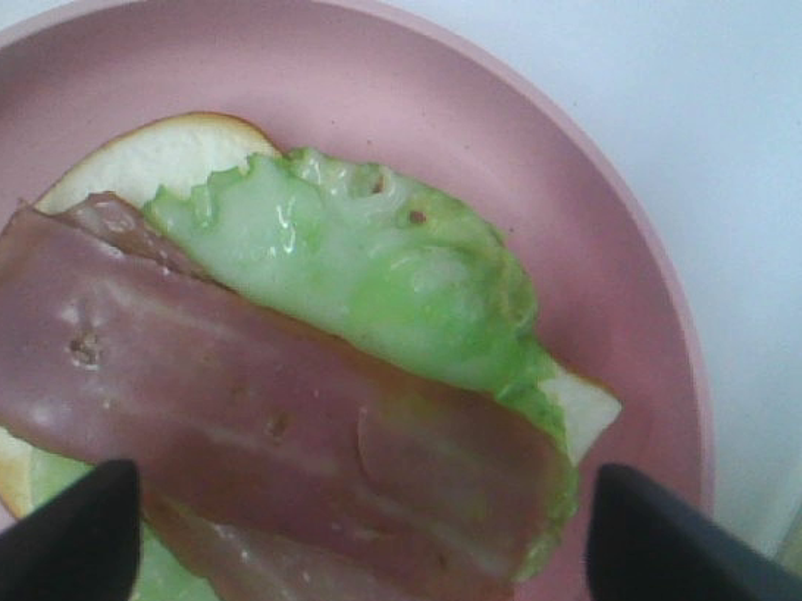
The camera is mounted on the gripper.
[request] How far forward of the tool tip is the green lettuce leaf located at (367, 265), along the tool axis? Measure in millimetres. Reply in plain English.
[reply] The remaining forward travel before the fingers are even with the green lettuce leaf located at (367, 265) is 55 mm.
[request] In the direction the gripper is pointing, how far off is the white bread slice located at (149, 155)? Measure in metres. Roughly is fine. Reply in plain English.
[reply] Moving straight along its axis, the tool tip reaches the level of the white bread slice located at (149, 155) after 0.06 m.
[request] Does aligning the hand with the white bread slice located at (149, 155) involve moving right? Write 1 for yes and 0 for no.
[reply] 0
